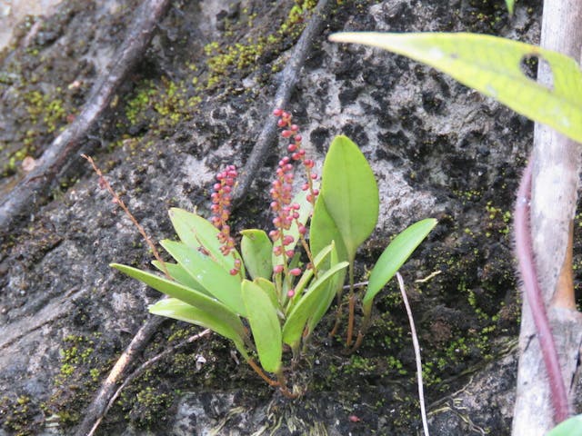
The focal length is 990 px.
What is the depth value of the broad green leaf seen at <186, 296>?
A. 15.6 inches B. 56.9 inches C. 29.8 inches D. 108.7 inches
A

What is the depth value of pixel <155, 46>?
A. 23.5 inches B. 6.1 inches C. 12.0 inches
A

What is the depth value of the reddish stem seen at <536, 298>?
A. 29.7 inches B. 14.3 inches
B

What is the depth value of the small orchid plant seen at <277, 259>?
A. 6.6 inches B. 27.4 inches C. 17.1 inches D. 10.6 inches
C

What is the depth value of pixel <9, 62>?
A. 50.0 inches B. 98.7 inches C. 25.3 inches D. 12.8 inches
C

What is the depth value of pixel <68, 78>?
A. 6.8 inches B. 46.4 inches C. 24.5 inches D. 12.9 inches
C

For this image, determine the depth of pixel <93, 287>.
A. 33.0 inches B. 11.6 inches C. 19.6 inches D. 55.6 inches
C

